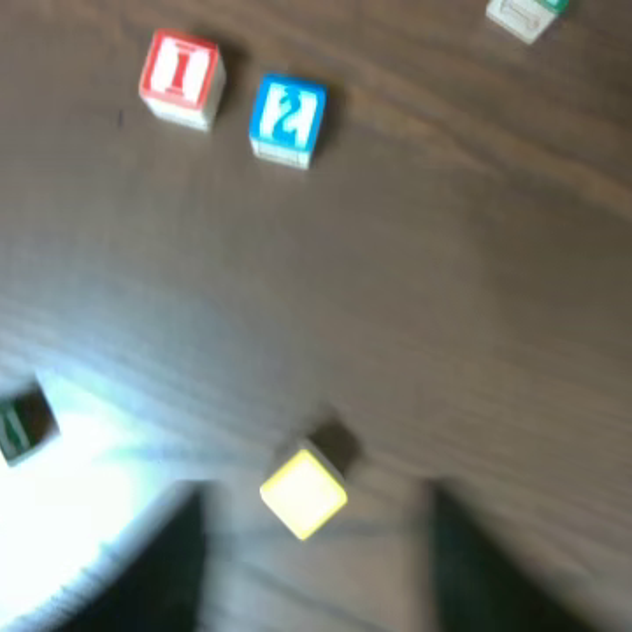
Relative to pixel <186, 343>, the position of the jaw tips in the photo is lower.
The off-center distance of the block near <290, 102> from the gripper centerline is 10mm to the left.
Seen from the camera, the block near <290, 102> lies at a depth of 258mm.
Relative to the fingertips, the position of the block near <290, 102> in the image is higher.
